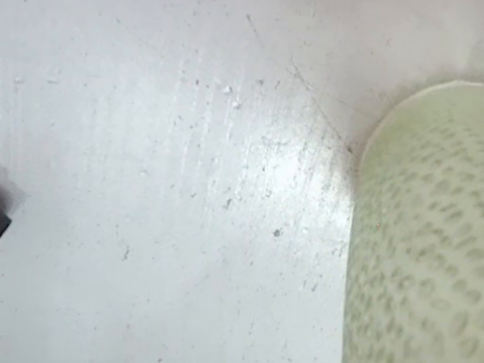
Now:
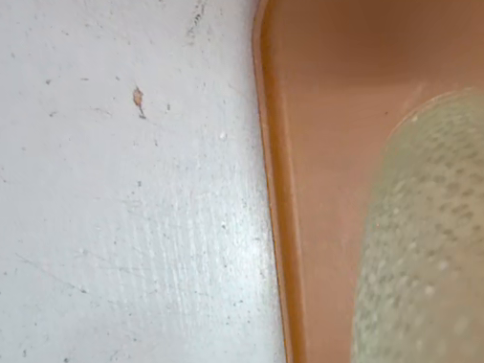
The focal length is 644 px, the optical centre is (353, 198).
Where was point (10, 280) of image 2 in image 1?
[261, 94]
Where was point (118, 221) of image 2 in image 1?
[447, 71]
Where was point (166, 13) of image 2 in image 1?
out of view
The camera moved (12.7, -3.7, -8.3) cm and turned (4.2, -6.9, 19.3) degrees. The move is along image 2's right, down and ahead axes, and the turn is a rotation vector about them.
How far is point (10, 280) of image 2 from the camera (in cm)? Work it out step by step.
Same point in image 1: (261, 94)
Lens distortion: small, but non-square pixels can throw off triangulation
Depth ≈ 25.4 cm
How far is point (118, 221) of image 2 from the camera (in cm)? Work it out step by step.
Same point in image 1: (447, 71)
Lens distortion: small, but non-square pixels can throw off triangulation
Depth ≈ 25.2 cm
